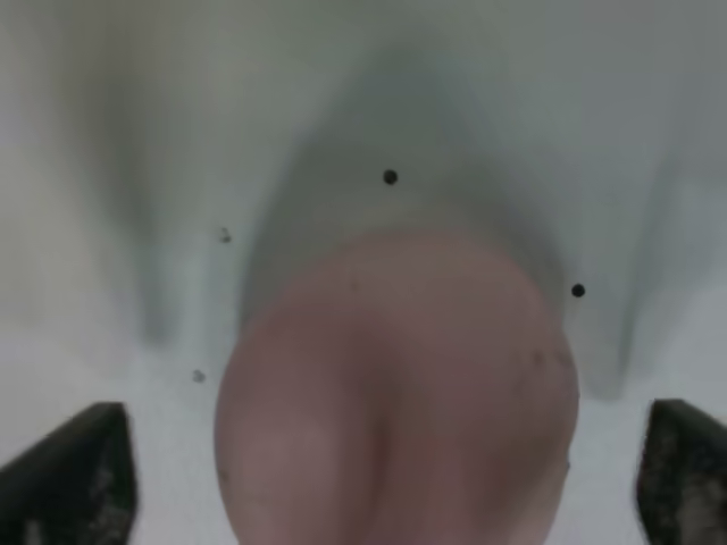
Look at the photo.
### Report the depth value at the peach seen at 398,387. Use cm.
10.5

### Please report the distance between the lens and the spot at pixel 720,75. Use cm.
11.2

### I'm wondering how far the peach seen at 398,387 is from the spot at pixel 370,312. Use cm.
1.3

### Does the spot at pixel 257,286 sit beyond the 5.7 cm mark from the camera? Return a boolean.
True

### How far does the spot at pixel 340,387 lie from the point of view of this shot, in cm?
10.5

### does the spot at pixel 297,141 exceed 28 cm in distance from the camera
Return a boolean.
False

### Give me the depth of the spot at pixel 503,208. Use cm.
12.2

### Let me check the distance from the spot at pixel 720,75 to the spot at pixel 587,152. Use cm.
2.3

